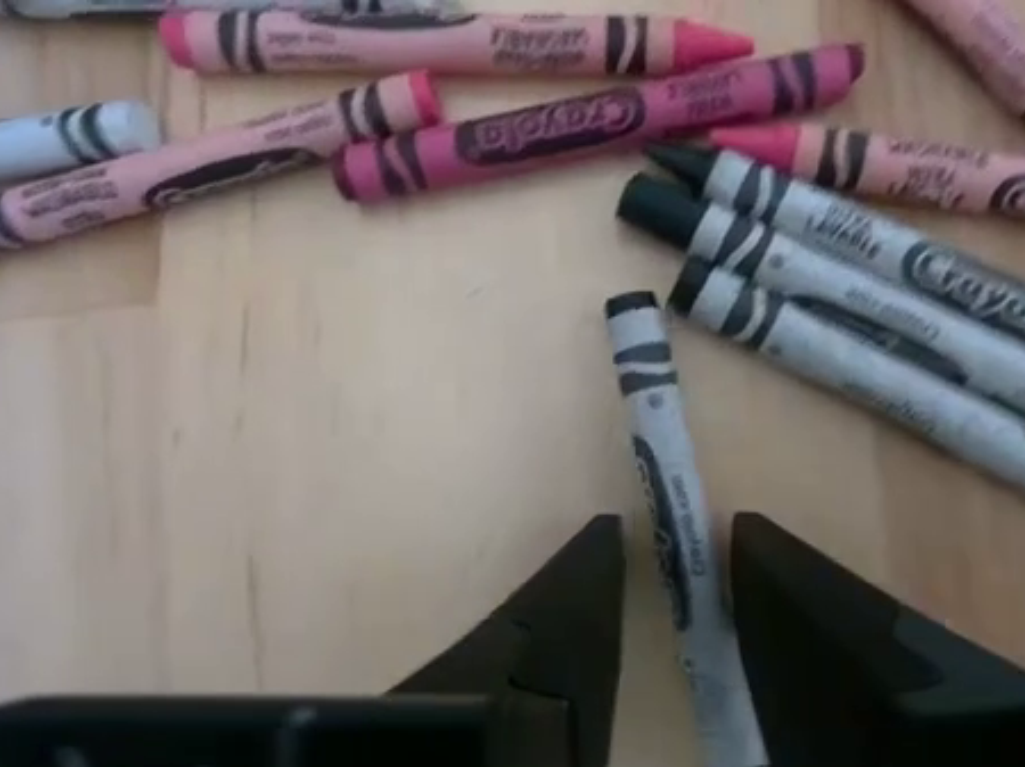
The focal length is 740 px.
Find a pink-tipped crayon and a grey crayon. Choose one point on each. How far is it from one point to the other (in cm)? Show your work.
Pink-tipped crayon: pixel (509, 144), depth ≈ 10.8 cm
Grey crayon: pixel (736, 761), depth ≈ 10.2 cm
Gap in the image plane ≈ 9.3 cm
Depth gap = 10.8 - 10.2 = 0.6 cm
Straight-line distance = √(gap in the image plane² + depth gap²) = √(9.3² + 0.6²) = 9.3 cm
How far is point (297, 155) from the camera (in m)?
0.111
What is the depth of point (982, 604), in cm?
10.5
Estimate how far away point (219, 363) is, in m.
0.111
